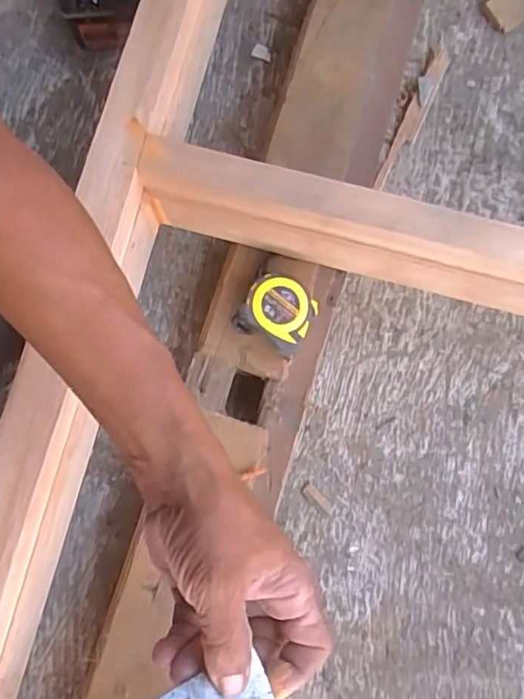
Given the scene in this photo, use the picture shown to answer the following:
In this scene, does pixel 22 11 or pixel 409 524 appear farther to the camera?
pixel 22 11

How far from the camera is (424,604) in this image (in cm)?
60.6

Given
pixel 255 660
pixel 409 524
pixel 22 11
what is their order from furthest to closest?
pixel 22 11, pixel 409 524, pixel 255 660

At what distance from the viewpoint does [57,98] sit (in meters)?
0.689

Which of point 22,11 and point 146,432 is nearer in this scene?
point 146,432

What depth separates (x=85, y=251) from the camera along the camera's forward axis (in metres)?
0.335

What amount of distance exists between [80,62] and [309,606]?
661 mm

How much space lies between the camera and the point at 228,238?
58.2cm

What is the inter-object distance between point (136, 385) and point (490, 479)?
0.462 m

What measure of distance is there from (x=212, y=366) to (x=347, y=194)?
209 mm

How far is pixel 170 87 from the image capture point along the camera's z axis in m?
0.535

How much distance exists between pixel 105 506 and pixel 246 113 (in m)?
0.477

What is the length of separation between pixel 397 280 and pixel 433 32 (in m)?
0.364

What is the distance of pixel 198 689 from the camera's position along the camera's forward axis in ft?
0.982

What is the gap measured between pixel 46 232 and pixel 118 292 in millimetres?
51

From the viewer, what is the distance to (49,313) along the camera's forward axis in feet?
1.080

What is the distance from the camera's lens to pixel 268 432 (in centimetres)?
57.3

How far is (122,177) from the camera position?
49.6 cm

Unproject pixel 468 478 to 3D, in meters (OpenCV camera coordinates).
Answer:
(0.224, 0.142, 0.633)

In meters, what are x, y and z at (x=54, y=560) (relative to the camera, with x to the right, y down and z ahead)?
(-0.182, 0.184, 0.503)

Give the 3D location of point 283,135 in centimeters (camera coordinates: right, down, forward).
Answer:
(2.2, -23.2, 63.2)

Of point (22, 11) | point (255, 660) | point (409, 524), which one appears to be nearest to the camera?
point (255, 660)
